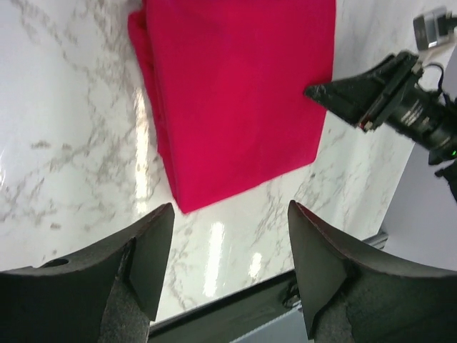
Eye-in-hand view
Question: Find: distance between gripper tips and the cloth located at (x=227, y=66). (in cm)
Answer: 19.0

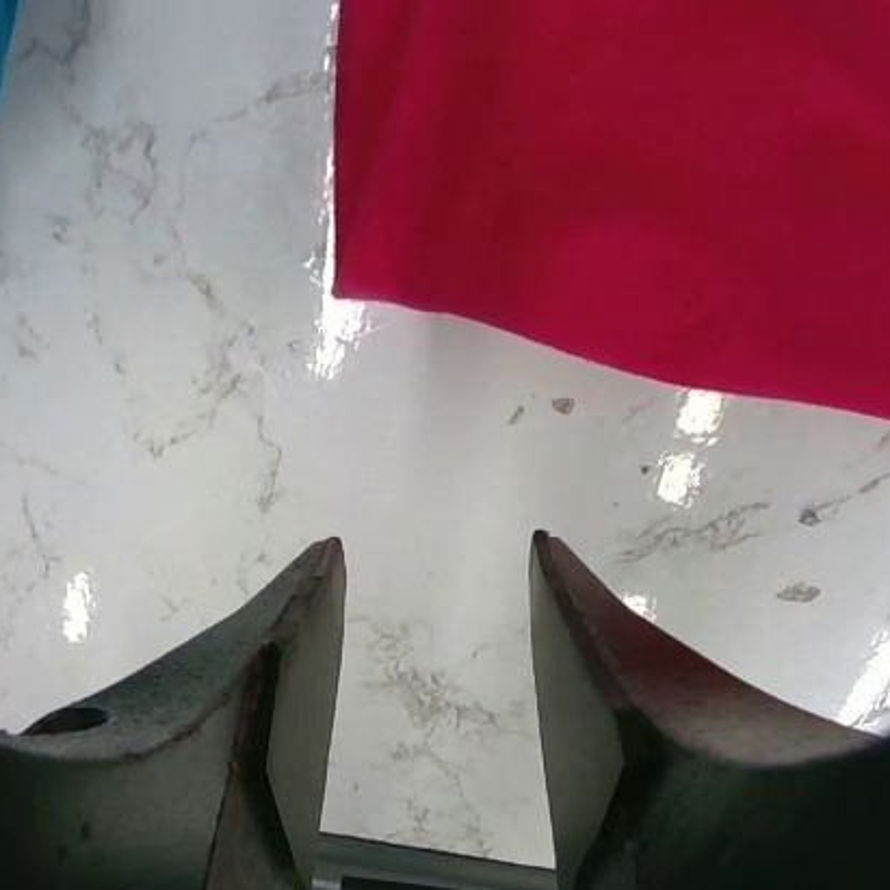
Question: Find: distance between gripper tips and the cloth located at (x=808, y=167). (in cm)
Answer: 10.8

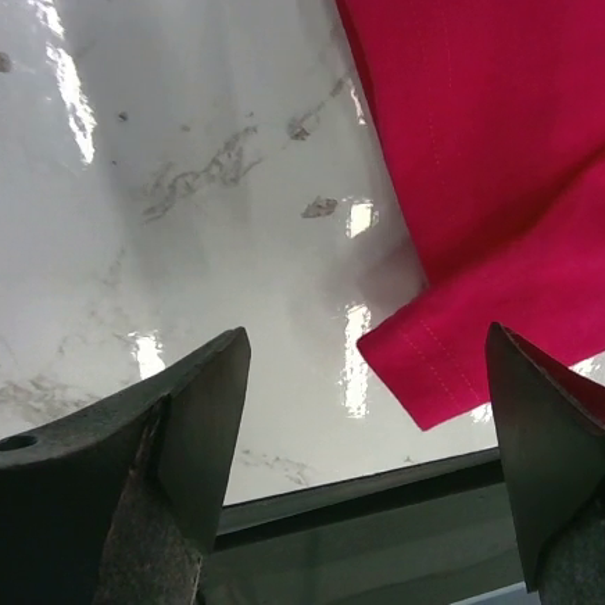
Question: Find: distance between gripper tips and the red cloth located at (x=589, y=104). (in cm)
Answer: 9.8

